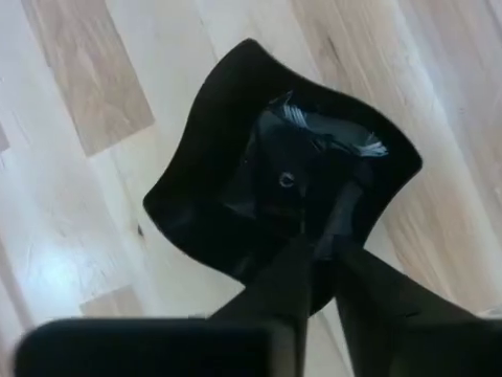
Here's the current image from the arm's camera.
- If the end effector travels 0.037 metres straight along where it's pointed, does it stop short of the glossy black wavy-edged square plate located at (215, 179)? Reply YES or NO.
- YES
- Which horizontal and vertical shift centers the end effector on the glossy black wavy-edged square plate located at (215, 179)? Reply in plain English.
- 0.047 metres to the left and 0.000 metres up, roughly.
